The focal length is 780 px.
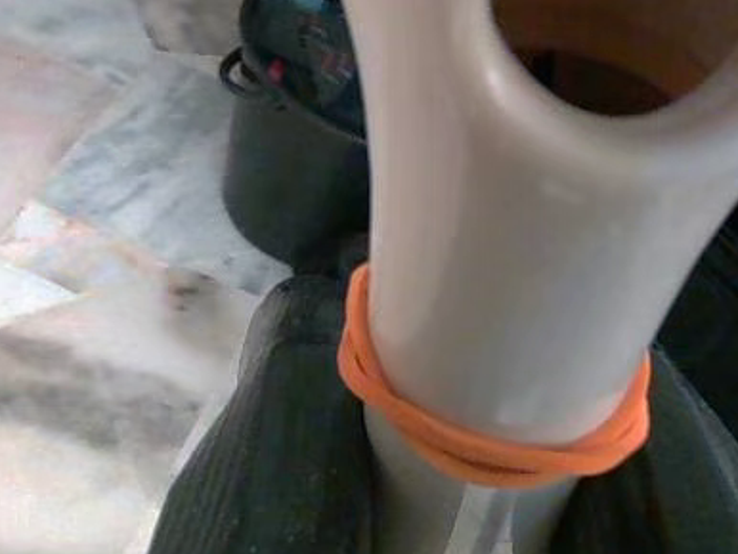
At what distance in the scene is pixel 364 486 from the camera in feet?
0.22

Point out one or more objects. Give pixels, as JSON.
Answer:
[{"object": "orange rubber band", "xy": [498, 461]}]

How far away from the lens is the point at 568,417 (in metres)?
0.06

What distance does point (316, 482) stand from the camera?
6.4 cm

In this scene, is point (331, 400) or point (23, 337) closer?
point (331, 400)

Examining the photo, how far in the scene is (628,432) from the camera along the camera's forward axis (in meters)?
0.06

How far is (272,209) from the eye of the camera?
935 mm

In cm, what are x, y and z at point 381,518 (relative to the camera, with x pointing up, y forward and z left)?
(-2.3, 7.3, -0.1)

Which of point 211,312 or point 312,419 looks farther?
point 211,312

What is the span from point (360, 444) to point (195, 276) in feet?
3.01

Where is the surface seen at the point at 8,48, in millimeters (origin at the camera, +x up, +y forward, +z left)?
(310, 1059, 487)

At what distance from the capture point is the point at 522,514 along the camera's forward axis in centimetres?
6.8

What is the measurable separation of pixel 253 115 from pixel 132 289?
0.26m

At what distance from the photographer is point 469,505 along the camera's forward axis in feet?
0.21

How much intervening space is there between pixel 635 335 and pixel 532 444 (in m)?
0.01

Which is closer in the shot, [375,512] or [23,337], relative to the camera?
[375,512]

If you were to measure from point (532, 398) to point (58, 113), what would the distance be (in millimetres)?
1077

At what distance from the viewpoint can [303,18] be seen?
0.85 m
